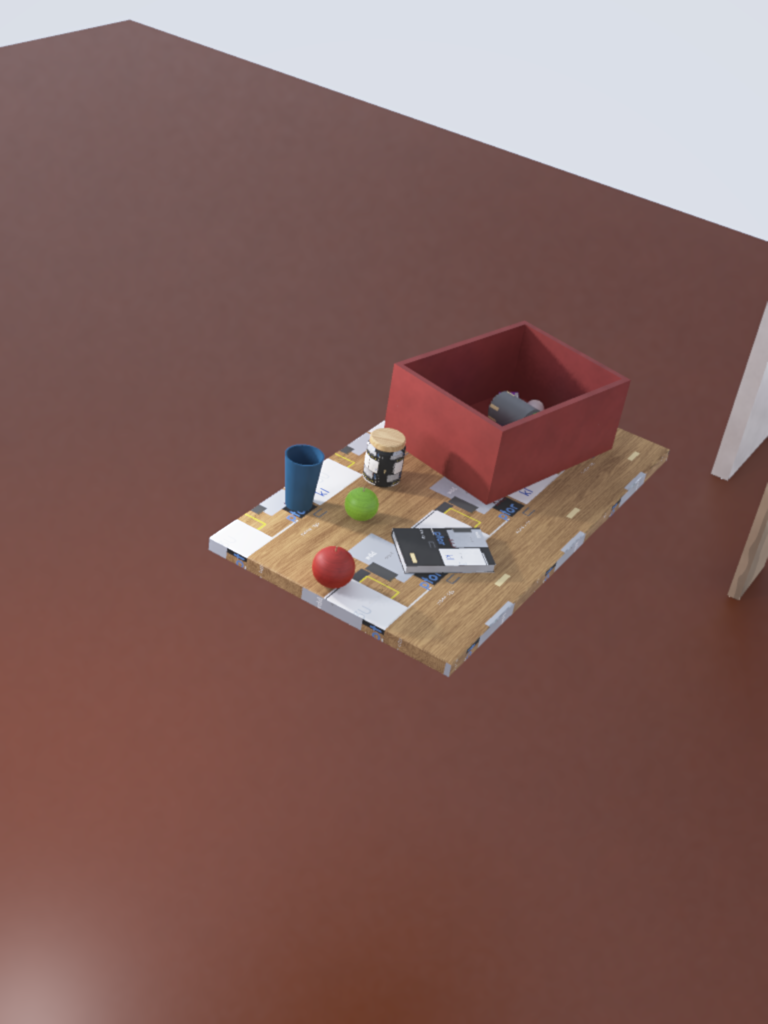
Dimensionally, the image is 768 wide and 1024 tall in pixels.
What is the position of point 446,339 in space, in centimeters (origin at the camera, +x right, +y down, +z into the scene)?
(23.8, -65.8, 514.4)

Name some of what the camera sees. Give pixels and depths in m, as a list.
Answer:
- jar [384,457]: 2.602 m

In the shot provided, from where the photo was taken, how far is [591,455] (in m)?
2.847

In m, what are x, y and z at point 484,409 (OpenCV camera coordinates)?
(0.220, -0.225, 2.955)

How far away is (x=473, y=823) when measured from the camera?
312.4cm

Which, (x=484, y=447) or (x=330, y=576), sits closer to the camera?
(x=330, y=576)

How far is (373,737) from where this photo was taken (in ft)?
10.864

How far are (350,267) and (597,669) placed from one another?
2.497 metres

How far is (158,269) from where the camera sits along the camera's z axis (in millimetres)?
5295

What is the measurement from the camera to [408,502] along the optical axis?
2.617 metres

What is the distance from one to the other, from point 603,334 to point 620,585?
167.9cm

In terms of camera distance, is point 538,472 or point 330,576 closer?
point 330,576

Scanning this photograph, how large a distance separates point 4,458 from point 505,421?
192.7 centimetres

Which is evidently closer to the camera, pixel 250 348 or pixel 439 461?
pixel 439 461

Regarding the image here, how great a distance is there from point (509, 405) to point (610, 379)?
240mm

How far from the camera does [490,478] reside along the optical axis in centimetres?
261.6

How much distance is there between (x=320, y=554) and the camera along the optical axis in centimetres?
233.4

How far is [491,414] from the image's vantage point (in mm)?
2771
